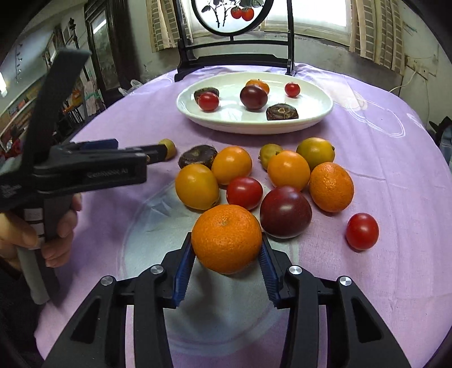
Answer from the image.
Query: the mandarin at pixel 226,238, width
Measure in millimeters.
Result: My estimate is 43 millimeters.
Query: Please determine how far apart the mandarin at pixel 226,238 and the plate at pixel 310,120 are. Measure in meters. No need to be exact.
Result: About 0.16 meters, straight-line.
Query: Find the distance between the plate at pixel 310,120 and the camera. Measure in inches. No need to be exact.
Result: Approximately 7 inches.
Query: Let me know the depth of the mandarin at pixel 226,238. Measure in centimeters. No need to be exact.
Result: It's 9 centimeters away.
